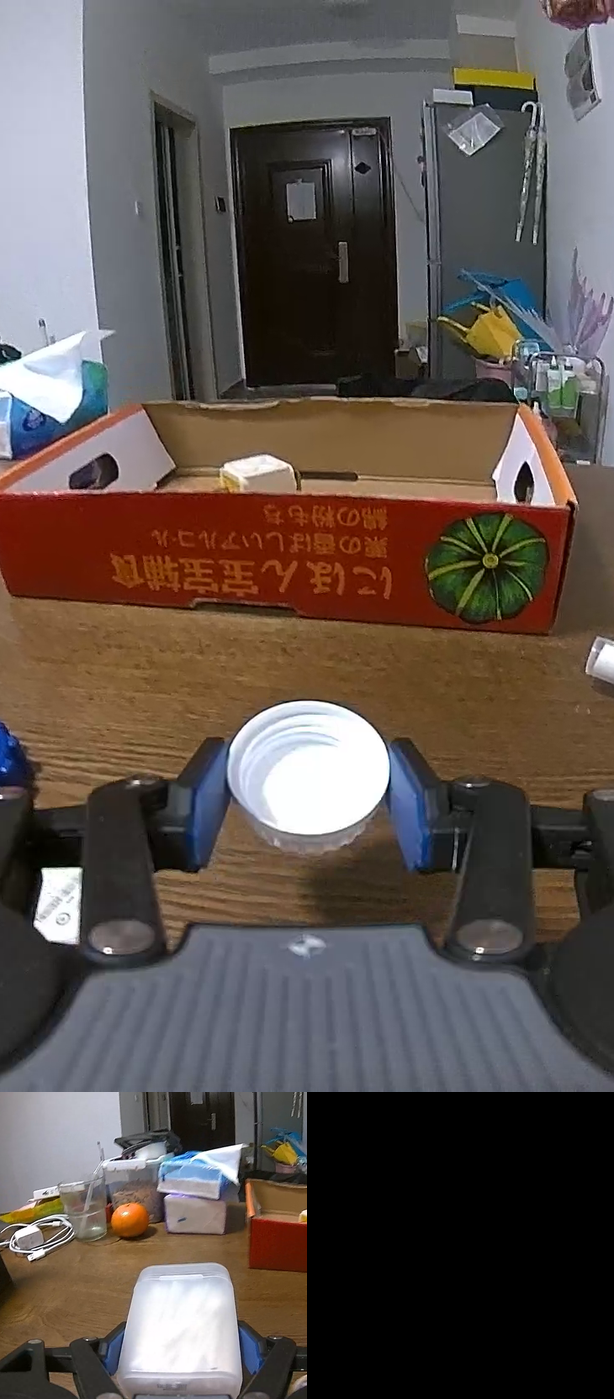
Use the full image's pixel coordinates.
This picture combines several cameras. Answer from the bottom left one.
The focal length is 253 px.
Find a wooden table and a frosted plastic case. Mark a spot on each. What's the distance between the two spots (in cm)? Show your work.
Wooden table: at (83, 1289), depth: about 29.9 cm
Frosted plastic case: at (181, 1326), depth: about 12.0 cm
Difference in the image plane: about 12.5 cm
Depth difference = 29.9 - 12.0 = 17.9 cm
Distance = sqrt(difference in the image plane^2 + depth difference^2) = sqrt(12.5^2 + 17.9^2) = 21.8 cm
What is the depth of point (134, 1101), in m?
2.513
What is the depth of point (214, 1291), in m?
0.138
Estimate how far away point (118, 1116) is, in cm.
218.6
